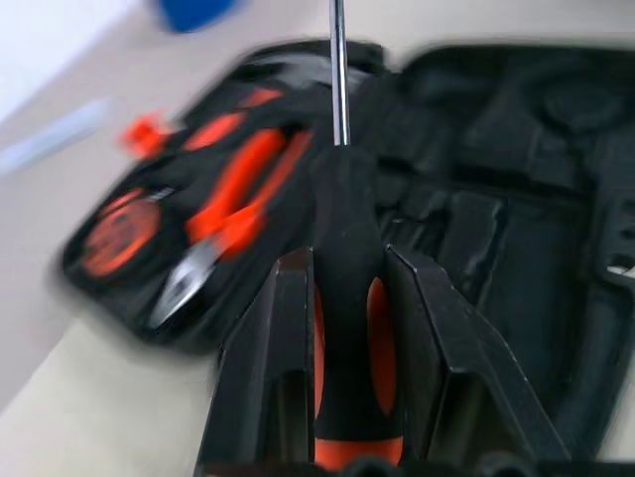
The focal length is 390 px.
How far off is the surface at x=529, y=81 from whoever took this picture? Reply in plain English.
Looks like 21.3 centimetres.
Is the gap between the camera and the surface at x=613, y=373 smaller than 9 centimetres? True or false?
False
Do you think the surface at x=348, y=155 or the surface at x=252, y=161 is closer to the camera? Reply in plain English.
Going with the surface at x=348, y=155.
